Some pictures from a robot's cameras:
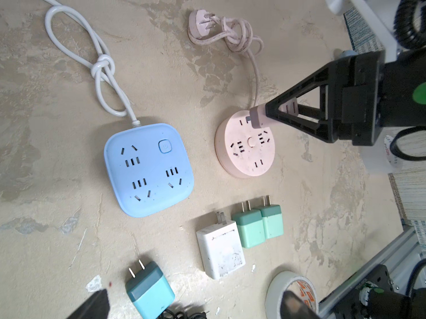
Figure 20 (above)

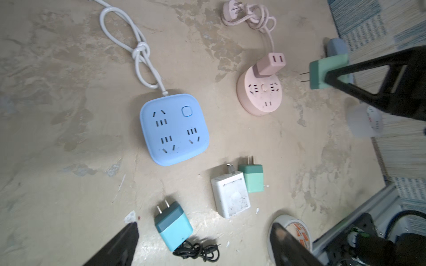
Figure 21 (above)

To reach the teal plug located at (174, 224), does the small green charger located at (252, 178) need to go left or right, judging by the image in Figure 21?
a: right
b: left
b
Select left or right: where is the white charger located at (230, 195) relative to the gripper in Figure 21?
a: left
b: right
b
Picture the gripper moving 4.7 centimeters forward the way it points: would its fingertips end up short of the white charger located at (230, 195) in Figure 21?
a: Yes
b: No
a
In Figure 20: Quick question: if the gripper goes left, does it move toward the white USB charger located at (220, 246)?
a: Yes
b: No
b
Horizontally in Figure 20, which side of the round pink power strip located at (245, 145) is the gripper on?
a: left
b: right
a
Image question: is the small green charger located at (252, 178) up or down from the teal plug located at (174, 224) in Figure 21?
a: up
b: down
a
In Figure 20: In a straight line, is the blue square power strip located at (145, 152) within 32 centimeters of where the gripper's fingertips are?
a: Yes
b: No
a
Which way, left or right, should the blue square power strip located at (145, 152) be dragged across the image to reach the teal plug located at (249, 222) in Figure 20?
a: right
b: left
a
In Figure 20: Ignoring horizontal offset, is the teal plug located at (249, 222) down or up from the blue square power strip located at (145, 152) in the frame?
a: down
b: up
a
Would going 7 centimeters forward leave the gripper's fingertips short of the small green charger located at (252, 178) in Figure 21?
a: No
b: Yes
b
